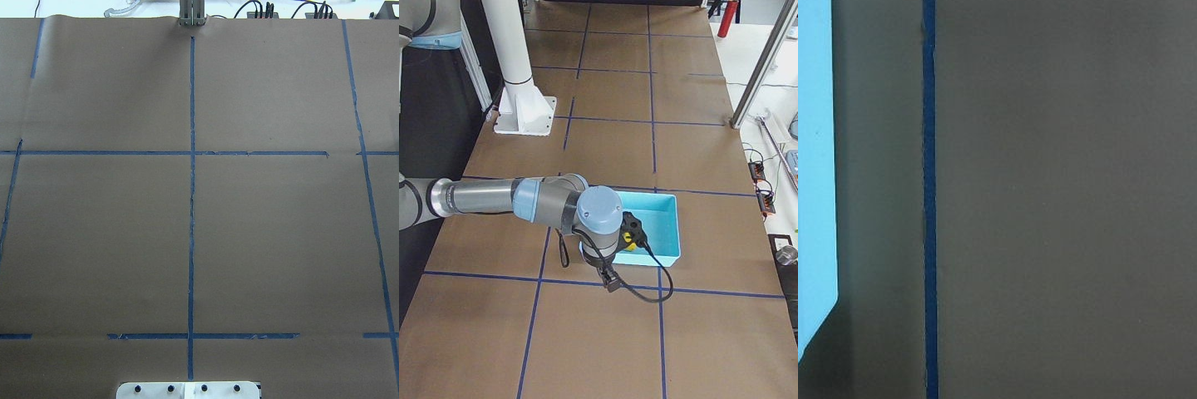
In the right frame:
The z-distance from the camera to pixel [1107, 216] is 16.0 inches.
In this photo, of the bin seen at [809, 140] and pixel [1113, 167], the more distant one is pixel [1113, 167].
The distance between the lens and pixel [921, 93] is 15.6 inches.
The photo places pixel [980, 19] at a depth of 15.3 inches.
